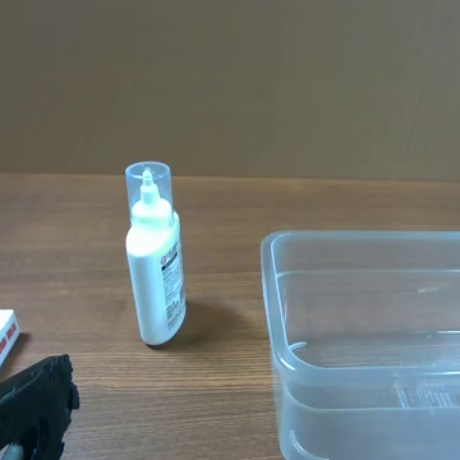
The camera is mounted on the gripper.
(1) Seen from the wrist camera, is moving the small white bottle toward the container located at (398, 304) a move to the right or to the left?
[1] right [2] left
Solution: 1
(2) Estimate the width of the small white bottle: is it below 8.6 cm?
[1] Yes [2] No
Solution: 1
